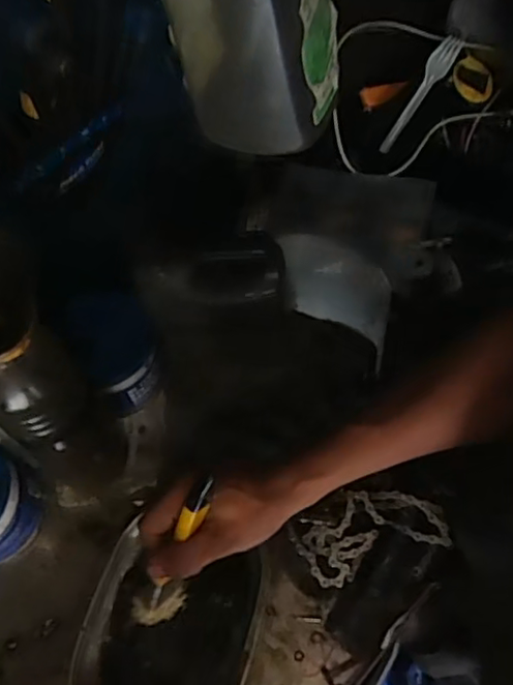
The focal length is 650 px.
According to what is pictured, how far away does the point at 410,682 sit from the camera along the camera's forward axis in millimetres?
1250

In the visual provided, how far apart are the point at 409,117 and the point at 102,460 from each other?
0.495m

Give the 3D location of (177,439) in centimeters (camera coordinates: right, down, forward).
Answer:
(-8.0, 9.8, 65.5)

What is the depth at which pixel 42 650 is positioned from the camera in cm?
60.1

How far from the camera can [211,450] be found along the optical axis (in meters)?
0.636

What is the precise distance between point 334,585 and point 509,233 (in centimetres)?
38.1

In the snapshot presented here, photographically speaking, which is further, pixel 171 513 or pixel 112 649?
pixel 112 649

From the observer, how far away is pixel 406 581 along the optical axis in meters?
0.572

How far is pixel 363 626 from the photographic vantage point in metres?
0.562

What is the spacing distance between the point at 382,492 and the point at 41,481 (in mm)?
330

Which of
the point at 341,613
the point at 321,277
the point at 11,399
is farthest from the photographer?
the point at 321,277

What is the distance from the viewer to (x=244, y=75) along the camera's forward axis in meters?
0.284

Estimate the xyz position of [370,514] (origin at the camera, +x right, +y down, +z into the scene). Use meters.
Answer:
(0.106, 0.160, 0.597)

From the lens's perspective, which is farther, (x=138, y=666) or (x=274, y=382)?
(x=274, y=382)

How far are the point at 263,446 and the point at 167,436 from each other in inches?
4.14

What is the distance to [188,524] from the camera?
0.474m

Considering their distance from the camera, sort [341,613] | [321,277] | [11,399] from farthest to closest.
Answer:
[321,277] > [341,613] > [11,399]

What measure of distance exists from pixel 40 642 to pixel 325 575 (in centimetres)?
27.2

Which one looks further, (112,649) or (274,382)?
(274,382)

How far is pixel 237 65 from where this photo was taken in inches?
11.16

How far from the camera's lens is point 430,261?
25.83 inches

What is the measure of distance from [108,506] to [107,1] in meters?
0.446

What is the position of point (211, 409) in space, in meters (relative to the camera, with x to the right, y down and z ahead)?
(-0.048, 0.072, 0.693)
